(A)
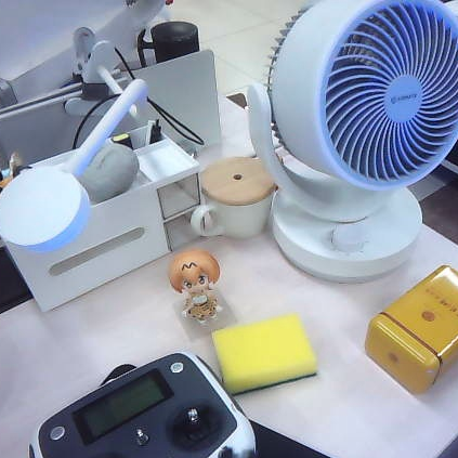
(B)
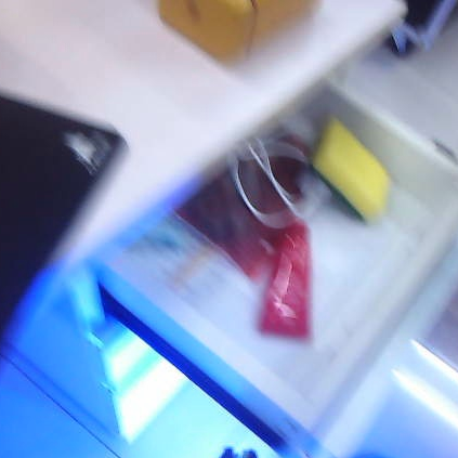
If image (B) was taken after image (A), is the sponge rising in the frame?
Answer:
yes
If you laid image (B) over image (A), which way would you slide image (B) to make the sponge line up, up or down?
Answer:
down
